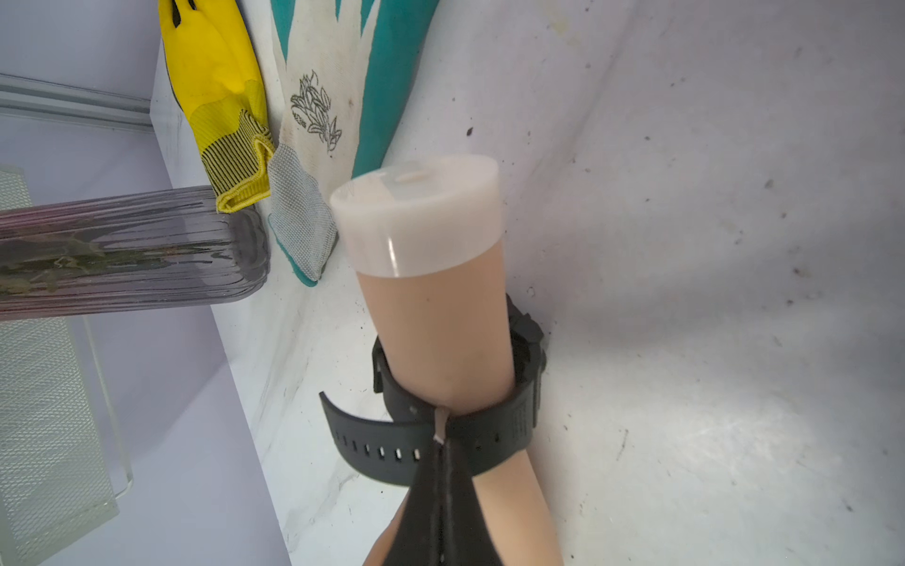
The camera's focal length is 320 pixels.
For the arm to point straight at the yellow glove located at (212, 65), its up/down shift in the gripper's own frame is 0.117 metres up.
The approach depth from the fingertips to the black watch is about 0.007 metres.
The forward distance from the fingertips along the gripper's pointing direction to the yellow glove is 0.247 metres.
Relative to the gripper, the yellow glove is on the left.
